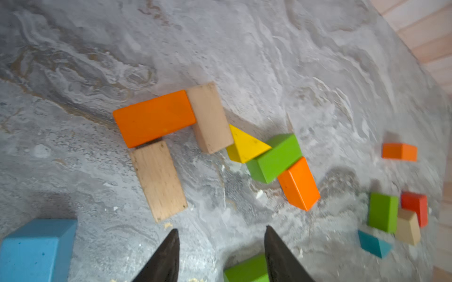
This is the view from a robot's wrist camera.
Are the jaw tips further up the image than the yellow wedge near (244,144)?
no
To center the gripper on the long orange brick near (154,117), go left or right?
left
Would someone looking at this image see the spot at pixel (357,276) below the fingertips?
yes
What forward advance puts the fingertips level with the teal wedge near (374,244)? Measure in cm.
10.2 centimetres
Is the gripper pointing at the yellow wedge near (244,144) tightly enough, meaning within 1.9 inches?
yes
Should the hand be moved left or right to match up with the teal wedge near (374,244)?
right
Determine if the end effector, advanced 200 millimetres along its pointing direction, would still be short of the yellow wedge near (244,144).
no
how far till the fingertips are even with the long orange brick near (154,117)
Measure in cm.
6.2 centimetres
